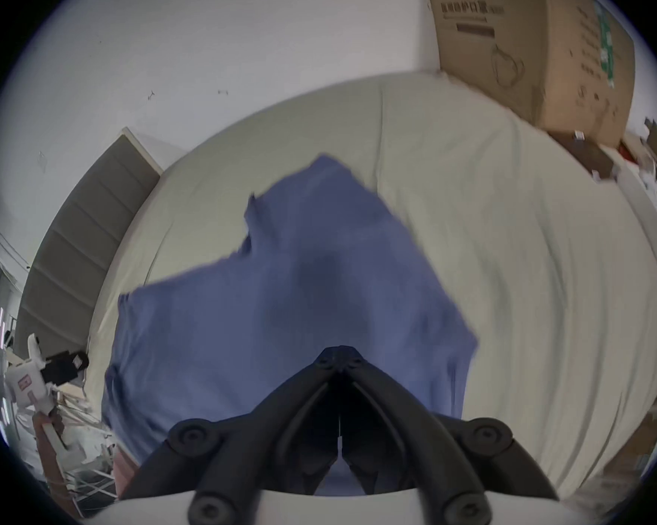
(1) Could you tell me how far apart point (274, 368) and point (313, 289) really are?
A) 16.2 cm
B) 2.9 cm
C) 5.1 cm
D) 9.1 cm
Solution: D
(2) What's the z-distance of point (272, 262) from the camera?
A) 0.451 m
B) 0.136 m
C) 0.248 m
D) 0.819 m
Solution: C
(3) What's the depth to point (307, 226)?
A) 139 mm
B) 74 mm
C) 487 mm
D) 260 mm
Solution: D
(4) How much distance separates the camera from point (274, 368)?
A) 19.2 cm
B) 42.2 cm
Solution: A
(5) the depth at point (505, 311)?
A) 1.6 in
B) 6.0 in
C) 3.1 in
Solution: B
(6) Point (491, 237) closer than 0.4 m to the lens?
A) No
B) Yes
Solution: B
